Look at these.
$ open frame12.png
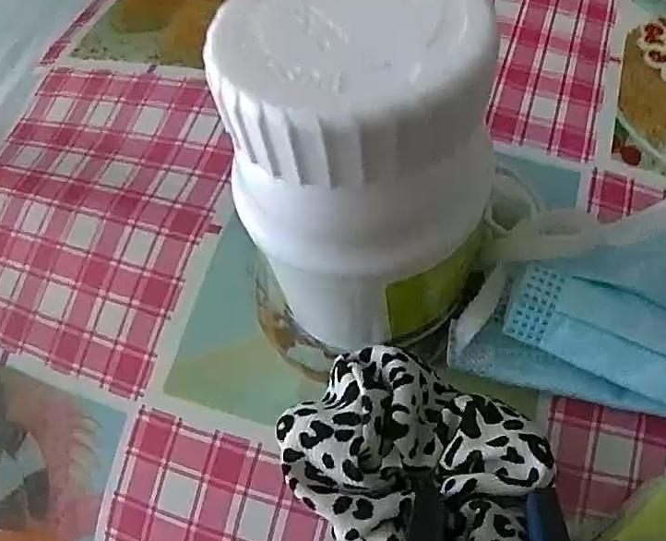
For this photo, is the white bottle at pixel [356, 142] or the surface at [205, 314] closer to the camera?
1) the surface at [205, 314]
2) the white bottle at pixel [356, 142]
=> 2) the white bottle at pixel [356, 142]
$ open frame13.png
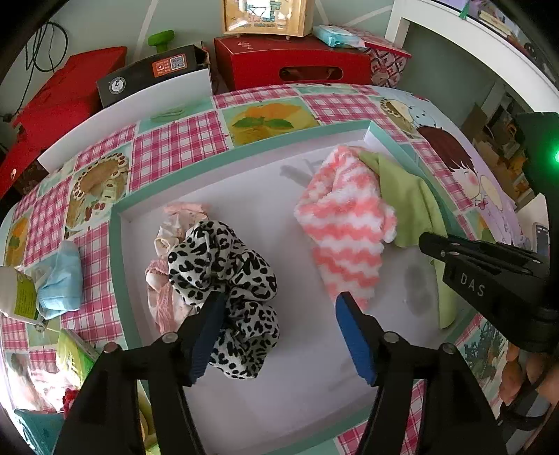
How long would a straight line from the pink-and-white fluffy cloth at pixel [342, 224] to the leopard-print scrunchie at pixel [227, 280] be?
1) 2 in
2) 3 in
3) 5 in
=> 2) 3 in
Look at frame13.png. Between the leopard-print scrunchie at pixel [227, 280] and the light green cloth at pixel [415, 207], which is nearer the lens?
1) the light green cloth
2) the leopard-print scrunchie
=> 2) the leopard-print scrunchie
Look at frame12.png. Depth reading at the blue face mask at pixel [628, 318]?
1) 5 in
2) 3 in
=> 1) 5 in
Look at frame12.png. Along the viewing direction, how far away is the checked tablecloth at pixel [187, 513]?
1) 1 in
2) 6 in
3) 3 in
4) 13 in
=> 2) 6 in
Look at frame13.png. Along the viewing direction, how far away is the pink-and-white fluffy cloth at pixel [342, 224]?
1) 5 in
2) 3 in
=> 1) 5 in
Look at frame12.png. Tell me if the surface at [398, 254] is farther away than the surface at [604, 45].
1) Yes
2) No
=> 2) No
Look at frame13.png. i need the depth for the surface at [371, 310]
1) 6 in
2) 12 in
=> 1) 6 in
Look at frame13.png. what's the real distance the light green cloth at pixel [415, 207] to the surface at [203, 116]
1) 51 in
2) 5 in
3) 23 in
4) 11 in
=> 4) 11 in
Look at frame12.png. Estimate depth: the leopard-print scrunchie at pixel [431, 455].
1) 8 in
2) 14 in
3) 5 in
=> 3) 5 in
